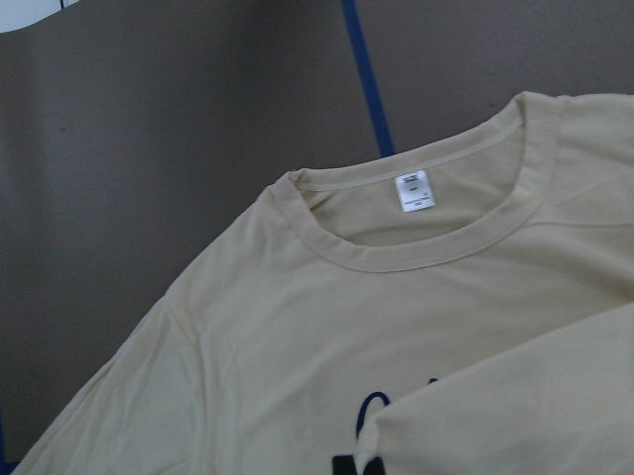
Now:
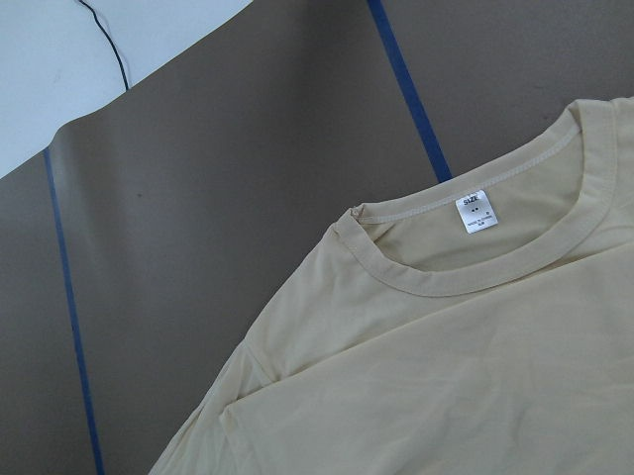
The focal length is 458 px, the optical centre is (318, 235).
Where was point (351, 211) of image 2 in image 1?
[289, 175]
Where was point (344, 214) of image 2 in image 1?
[282, 177]
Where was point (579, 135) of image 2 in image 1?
[522, 127]
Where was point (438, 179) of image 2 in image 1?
[381, 153]
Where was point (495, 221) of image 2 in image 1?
[432, 203]
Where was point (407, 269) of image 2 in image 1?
[340, 241]
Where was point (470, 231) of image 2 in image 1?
[406, 209]
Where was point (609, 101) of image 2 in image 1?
[555, 97]
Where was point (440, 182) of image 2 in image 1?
[382, 156]
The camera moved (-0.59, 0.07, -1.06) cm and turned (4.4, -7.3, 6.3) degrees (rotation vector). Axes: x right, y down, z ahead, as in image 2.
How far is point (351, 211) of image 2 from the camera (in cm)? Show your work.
Same point in image 1: (289, 175)
Lens distortion: small
Corrected for the turn = (289, 175) rotated by (-4.4, 7.3, -6.3) degrees = (343, 211)
Disparity in x = 343 - 351 = -8 px, too small to triangulate
Estimated depth ~ 34.7 cm
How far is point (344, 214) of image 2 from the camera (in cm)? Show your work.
Same point in image 1: (282, 177)
Lens distortion: small
Corrected for the turn = (282, 177) rotated by (-4.4, 7.3, -6.3) degrees = (336, 214)
Disparity in x = 336 - 344 = -8 px, too small to triangulate
Estimated depth ~ 36.1 cm
